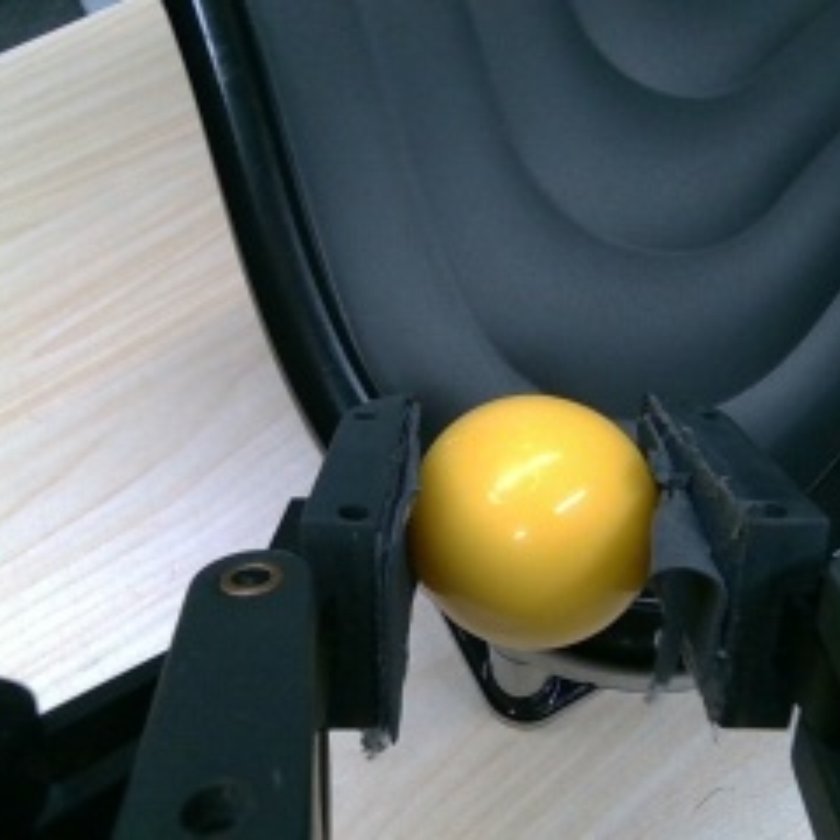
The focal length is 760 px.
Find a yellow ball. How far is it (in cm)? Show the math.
Position in the image: (530, 523)
Edges: (515, 649), (548, 396)
Size in the image = sqrt((548 - 515)^2 + (649 - 396)^2) = 255 px
Real size: about 3.2 cm
Depth = focal length * real size / size in the image = 760 * 3.2 / 255 = 9.5 cm
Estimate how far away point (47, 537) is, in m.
0.244
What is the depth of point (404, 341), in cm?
12.7
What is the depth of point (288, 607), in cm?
6.7
